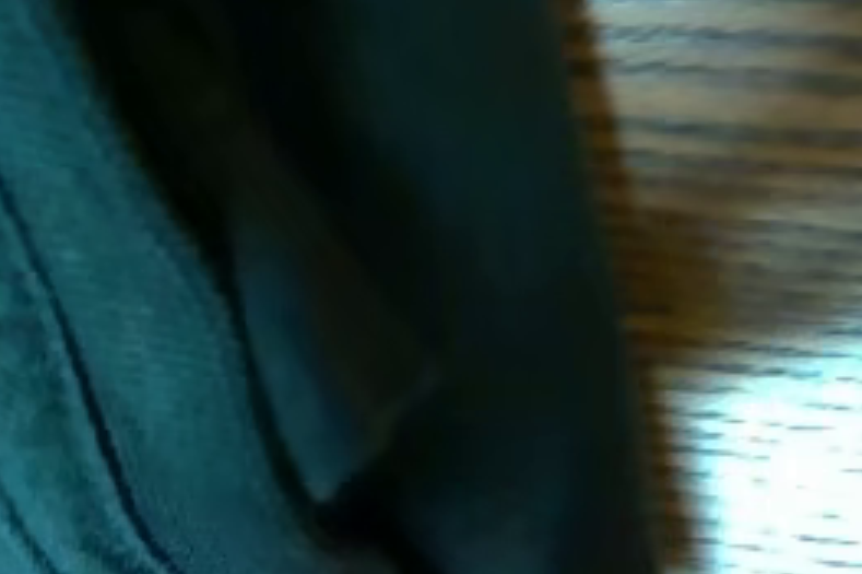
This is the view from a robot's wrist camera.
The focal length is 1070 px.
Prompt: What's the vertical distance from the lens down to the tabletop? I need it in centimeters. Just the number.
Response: 9.5

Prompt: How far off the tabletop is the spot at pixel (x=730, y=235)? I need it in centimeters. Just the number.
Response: 0.0

